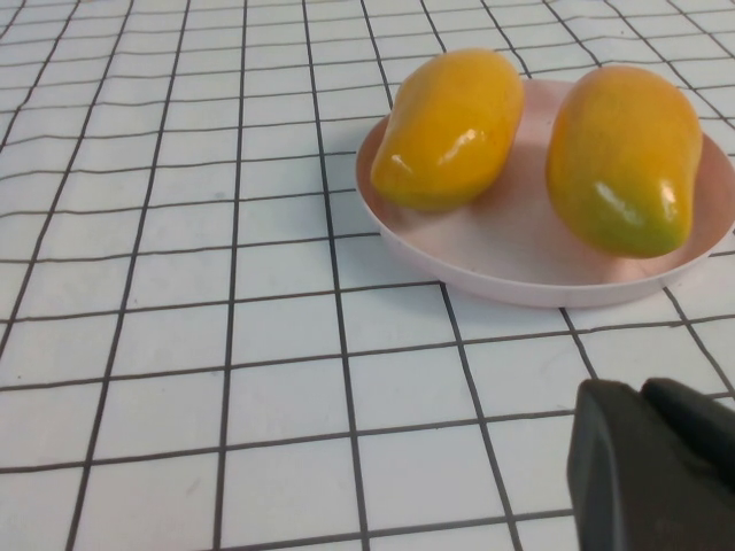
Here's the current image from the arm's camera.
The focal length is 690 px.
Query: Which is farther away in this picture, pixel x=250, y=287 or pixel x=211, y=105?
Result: pixel x=211, y=105
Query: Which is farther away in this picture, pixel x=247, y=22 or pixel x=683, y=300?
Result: pixel x=247, y=22
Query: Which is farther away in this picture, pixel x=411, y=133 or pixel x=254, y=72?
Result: pixel x=254, y=72
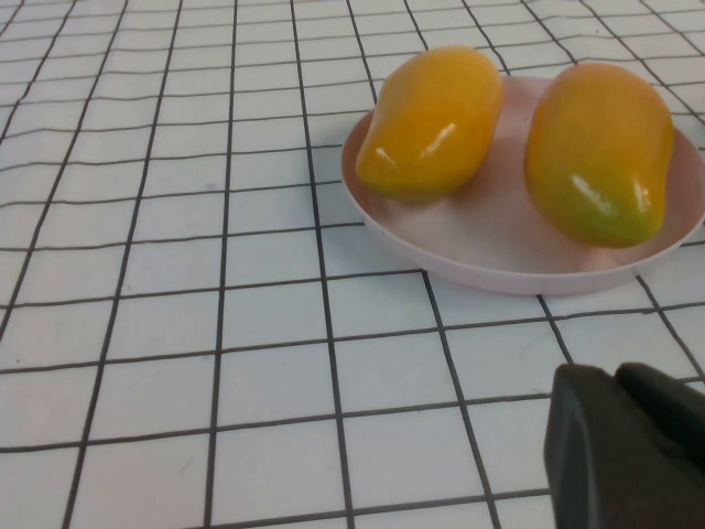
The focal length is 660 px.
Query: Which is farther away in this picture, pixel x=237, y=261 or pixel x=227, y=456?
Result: pixel x=237, y=261
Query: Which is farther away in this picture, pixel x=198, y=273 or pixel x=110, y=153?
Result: pixel x=110, y=153
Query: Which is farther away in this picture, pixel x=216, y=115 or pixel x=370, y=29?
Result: pixel x=370, y=29
